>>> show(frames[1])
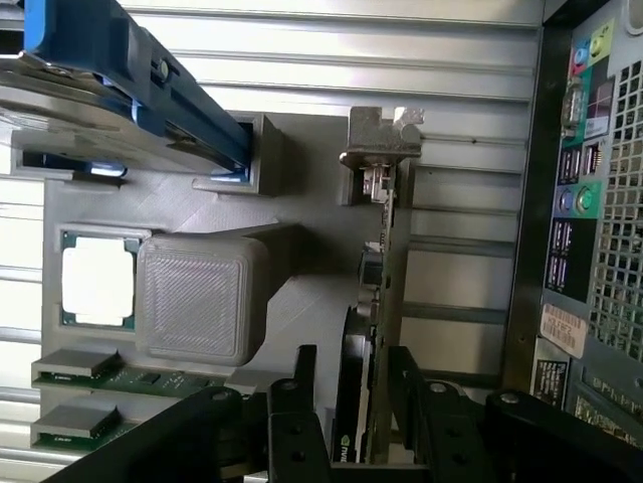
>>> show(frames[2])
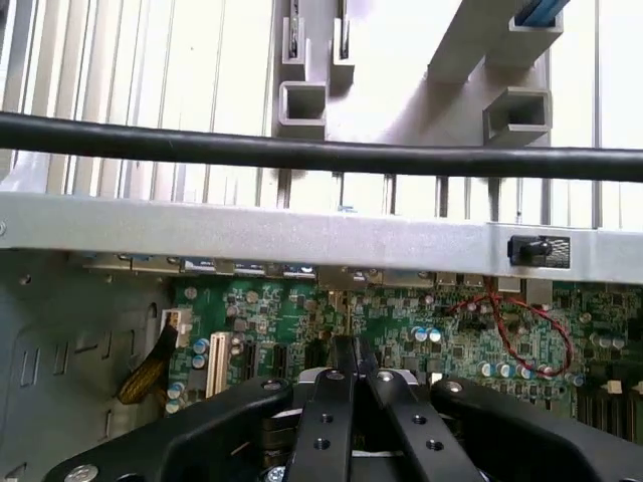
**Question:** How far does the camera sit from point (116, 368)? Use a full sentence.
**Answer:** From the viewpoint of this photo, point (116, 368) is 0.214 metres away.

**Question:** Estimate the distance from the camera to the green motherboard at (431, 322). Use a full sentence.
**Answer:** Seen from the camera, the green motherboard at (431, 322) lies at a depth of 0.268 metres.

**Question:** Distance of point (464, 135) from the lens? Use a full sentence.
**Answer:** The photo places point (464, 135) at a depth of 0.294 metres.

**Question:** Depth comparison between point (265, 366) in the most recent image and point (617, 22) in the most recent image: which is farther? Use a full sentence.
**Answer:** For point (265, 366) in the most recent image versus point (617, 22) in the most recent image, the deeper object is point (617, 22) in the most recent image.

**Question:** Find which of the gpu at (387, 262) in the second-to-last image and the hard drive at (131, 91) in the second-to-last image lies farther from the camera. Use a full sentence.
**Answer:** Between the hard drive at (131, 91) in the second-to-last image and the gpu at (387, 262) in the second-to-last image, the one that lies farther from the camera is the gpu.

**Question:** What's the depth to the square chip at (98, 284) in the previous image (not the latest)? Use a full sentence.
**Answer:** The camera's distance to the square chip at (98, 284) in the previous image (not the latest) comes out to 0.220 metres.

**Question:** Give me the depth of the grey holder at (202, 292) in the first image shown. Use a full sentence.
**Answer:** Seen from the camera, the grey holder at (202, 292) in the first image shown lies at a depth of 0.086 metres.

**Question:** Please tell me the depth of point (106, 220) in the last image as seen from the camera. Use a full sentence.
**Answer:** Point (106, 220) in the last image lies at roughly 0.119 metres from the camera.

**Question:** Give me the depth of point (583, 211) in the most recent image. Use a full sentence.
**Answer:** The distance from the camera to point (583, 211) in the most recent image is 0.299 metres.

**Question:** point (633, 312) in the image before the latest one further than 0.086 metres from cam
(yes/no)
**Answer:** Yes

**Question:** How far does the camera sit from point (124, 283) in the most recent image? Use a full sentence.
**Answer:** Measured from the camera, point (124, 283) in the most recent image is 0.212 metres away.

